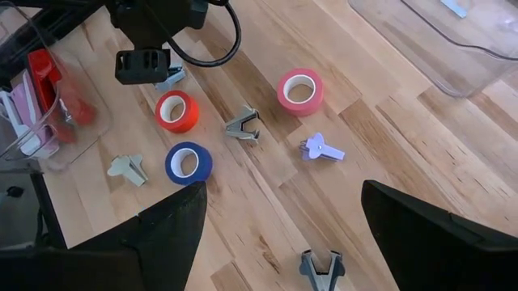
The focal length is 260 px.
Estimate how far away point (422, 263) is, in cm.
7.3
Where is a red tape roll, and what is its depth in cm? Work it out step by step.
Position in the image: (175, 98)
Edge pixels: (160, 99), (193, 125)
Span in the image = √((193 - 160)² + (125 - 99)²) = 42 px
Actual span ≈ 6.6 cm
Distance from the camera = focal length × actual span / span in the image = 260 × 6.6 / 42 = 40.9 cm
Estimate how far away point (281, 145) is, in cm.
36.8
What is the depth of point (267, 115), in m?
0.383
